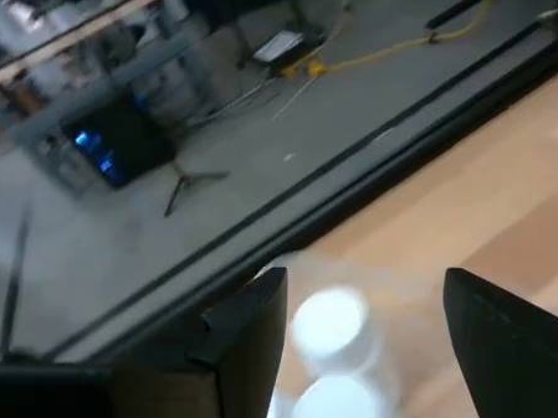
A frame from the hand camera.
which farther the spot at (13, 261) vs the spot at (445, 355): the spot at (13, 261)
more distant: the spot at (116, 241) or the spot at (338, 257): the spot at (116, 241)
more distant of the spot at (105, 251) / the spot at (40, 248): the spot at (40, 248)
